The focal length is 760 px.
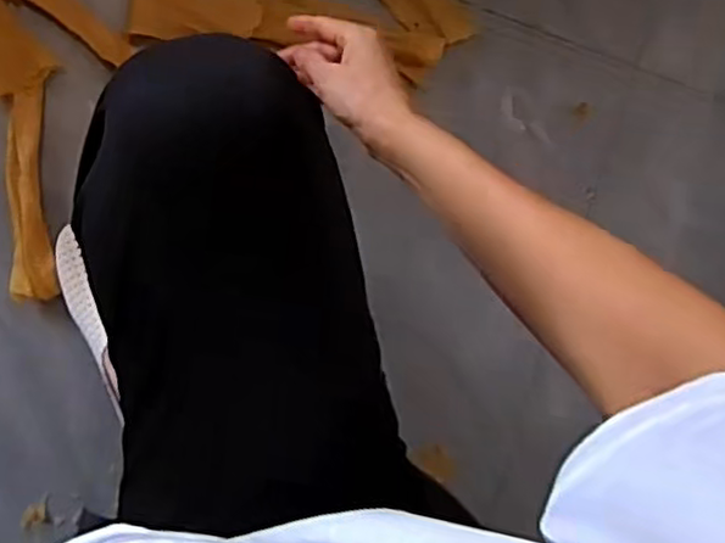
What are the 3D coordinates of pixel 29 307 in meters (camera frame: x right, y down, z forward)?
(-0.328, 0.039, 0.717)

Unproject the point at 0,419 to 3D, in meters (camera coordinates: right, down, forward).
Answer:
(-0.356, 0.148, 0.724)

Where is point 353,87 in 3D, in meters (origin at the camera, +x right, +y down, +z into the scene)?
(-0.008, -0.127, 0.523)

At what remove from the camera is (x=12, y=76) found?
0.677 metres

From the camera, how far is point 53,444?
734mm

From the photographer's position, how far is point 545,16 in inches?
32.75

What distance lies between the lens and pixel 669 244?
0.859 m

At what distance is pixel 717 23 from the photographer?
0.856 metres

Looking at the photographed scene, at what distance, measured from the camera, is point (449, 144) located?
1.594 ft

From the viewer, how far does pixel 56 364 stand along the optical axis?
2.399 ft

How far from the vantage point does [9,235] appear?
702 mm

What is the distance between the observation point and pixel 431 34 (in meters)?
0.770
